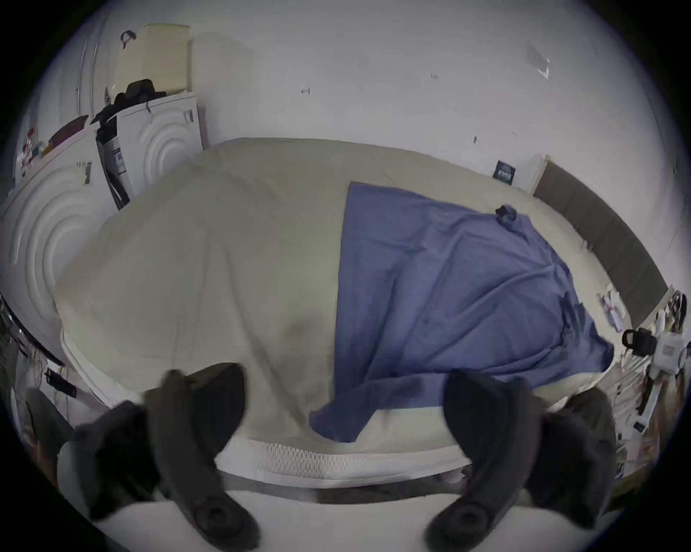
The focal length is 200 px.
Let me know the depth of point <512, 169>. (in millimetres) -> Roughly 943 mm from the viewpoint.
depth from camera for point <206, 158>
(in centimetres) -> The depth is 65.2 cm.
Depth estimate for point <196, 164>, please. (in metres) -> Around 0.621 m.
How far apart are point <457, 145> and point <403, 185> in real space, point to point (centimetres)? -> Looks like 87.4 cm.
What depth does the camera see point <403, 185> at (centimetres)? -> It's roughly 46.2 cm from the lens.
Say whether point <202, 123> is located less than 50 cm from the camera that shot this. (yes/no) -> no
